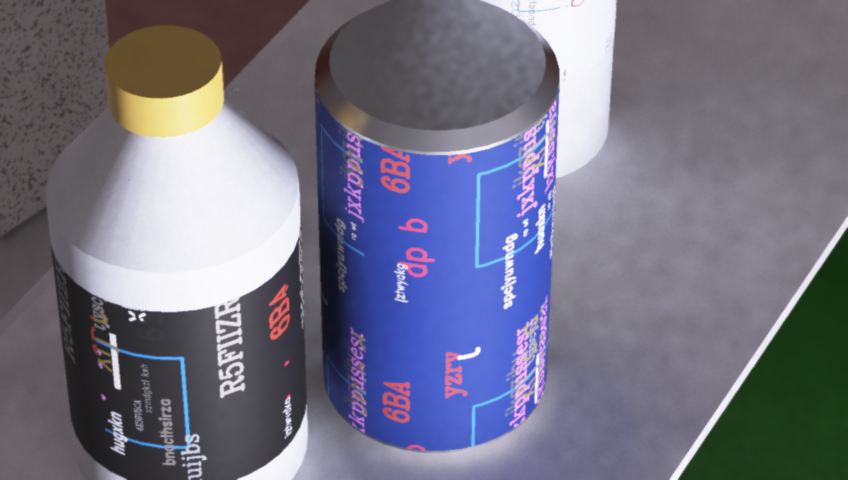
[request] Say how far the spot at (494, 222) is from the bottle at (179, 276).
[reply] About 0.087 m, straight-line.
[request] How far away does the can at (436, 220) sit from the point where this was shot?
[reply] 0.756 m from the camera.
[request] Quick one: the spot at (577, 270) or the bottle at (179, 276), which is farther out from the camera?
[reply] Looks like the spot at (577, 270).
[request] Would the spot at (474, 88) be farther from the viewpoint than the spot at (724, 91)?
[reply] nope
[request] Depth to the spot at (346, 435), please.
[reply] Somewhere near 0.828 m.
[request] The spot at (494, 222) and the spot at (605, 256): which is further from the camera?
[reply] the spot at (605, 256)
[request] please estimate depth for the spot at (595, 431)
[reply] Close to 0.829 m.
